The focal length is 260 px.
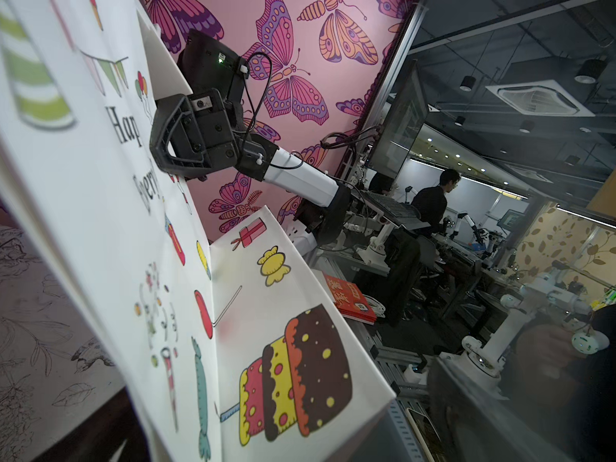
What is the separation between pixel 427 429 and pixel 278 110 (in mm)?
802

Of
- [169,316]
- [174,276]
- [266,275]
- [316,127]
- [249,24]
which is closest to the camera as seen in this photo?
[169,316]

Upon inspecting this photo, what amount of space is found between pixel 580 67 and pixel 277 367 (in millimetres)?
3482

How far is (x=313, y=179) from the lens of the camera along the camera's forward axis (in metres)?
0.459

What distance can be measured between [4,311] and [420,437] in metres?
0.835

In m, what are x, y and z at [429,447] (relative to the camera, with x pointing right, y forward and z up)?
(0.258, 0.562, -0.429)

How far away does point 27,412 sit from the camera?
35.4cm

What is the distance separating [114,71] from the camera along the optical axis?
0.374 feet

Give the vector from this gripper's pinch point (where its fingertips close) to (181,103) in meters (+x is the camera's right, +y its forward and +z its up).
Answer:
(-0.103, 0.115, 0.147)

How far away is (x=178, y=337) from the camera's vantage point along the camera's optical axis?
4.04 inches

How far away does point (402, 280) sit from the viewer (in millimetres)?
1841

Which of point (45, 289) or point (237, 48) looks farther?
point (237, 48)

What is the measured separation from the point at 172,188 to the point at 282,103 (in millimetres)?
574

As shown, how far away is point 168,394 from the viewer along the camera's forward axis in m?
0.079

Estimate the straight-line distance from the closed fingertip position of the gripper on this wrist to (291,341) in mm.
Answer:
24

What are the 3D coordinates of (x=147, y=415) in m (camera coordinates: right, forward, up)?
(-0.040, 0.065, -0.043)

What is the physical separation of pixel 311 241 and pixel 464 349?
632mm

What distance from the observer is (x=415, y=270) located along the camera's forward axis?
1.811 metres

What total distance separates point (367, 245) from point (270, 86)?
1.002 metres

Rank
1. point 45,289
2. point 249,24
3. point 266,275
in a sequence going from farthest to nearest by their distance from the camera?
1. point 249,24
2. point 45,289
3. point 266,275

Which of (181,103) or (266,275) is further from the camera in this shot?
(181,103)

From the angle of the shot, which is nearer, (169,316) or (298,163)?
(169,316)

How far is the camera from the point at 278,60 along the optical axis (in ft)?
2.083

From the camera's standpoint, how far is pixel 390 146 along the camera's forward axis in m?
0.642

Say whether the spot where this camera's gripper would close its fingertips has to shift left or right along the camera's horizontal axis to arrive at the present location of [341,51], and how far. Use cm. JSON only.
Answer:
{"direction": "right", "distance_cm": 8.6}

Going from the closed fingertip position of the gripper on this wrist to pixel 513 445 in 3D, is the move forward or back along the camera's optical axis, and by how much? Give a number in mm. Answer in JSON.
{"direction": "back", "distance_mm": 33}

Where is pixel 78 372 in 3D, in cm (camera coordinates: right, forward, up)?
(-37.4, 42.1, -21.5)
